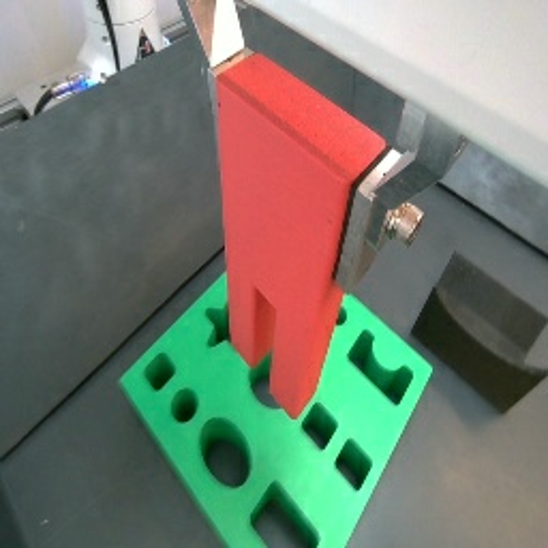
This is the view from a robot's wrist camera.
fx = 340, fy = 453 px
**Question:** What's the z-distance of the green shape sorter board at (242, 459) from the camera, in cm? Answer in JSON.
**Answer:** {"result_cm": 34.9}

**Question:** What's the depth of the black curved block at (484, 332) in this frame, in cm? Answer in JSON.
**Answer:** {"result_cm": 42.8}

